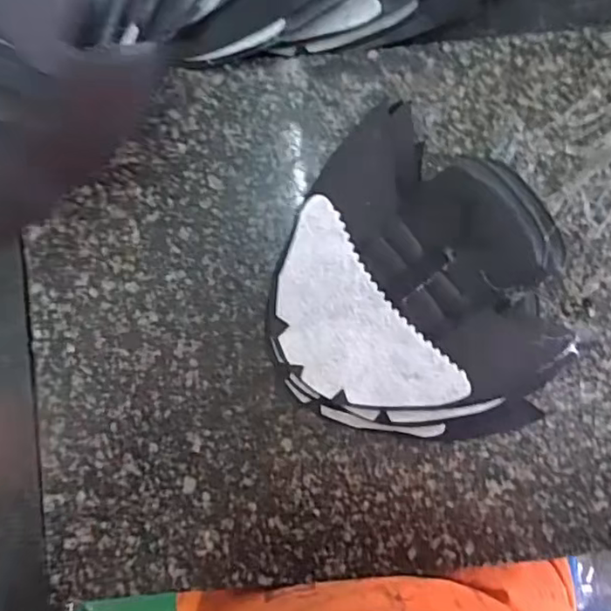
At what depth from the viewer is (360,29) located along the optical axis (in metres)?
0.39

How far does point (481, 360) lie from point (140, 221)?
23.7cm

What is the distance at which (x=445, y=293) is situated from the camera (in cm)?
37.4

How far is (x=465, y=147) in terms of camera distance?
1.298ft

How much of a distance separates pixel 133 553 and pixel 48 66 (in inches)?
11.44

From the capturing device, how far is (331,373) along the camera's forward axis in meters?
0.38

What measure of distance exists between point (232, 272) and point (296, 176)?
0.248ft

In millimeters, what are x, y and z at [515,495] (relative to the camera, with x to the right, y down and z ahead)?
(137, 124, 392)

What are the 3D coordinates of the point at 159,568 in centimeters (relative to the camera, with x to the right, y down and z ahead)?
(-9.4, 16.9, 38.5)

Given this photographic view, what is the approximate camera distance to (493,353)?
1.241 feet

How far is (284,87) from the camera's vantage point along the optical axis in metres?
0.39

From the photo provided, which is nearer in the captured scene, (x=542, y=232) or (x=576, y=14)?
(x=542, y=232)

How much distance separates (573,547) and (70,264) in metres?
0.38

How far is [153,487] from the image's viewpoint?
38.8 centimetres

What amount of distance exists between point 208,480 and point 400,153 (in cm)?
24.1

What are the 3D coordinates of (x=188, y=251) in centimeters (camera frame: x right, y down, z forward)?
(-7.6, -3.5, 39.3)

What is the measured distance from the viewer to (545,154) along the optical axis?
396 millimetres

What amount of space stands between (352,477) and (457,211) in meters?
0.18

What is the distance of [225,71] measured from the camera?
0.39m
